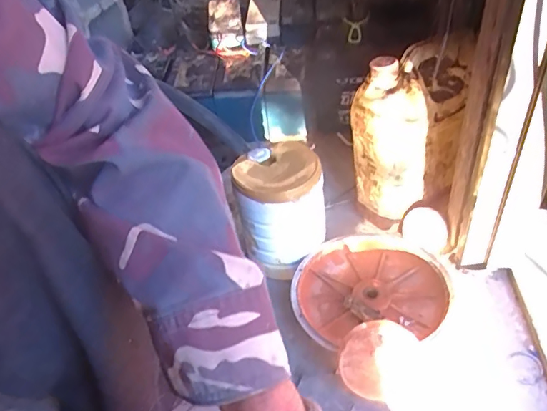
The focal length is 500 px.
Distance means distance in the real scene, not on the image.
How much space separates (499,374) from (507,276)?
0.16 m

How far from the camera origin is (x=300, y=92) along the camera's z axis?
3.114ft

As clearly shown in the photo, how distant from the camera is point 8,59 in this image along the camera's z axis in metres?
0.26

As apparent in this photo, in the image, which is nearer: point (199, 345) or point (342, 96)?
point (199, 345)

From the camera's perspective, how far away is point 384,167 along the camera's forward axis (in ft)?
2.44

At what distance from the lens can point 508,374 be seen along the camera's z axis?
62.8 centimetres

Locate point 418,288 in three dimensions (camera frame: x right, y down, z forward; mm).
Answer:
(204, 116, 704)

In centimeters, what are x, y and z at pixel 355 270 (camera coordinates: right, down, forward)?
(12.2, 9.6, 74.8)

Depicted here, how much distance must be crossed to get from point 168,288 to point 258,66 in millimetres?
820

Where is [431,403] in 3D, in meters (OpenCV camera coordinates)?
(0.190, 0.238, 0.603)

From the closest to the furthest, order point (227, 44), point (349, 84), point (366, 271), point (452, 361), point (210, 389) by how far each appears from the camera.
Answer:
point (210, 389), point (452, 361), point (366, 271), point (349, 84), point (227, 44)

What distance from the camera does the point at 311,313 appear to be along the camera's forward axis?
2.225 feet

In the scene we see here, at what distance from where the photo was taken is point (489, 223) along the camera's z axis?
2.286ft

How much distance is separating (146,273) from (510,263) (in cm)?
60.4

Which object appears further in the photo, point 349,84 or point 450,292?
point 349,84

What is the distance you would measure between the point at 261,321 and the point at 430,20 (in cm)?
92.3

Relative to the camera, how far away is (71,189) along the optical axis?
0.32 meters

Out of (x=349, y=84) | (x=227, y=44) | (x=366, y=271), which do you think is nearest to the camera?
(x=366, y=271)

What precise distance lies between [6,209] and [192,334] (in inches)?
4.76

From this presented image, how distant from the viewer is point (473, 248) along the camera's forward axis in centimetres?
73.3

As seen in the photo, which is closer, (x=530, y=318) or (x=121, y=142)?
(x=121, y=142)

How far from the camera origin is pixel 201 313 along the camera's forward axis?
0.942 ft

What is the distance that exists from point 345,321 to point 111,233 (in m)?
0.43
